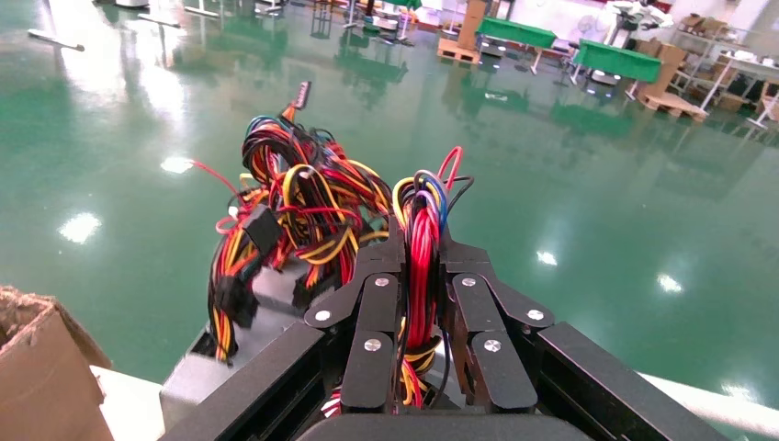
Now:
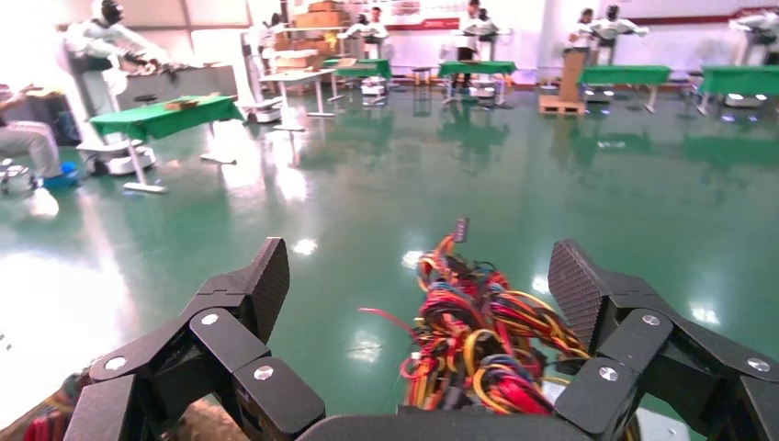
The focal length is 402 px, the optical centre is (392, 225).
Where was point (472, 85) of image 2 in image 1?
[376, 14]
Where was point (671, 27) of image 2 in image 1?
out of view
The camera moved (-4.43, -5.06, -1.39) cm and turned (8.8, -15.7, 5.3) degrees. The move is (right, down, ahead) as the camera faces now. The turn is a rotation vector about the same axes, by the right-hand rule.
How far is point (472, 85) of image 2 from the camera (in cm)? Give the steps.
In image 1: (376, 14)
Lens distortion: small
With the camera's turn undone = (376, 14) rotated by (-8.8, 15.7, -5.3) degrees = (469, 82)
Parallax in x = 469 - 472 = -3 px, too small to triangulate
Estimated depth ~ 542.8 cm
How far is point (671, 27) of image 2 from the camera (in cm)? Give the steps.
In image 1: out of view, so can't triangulate
Estimated depth ~ 471.1 cm
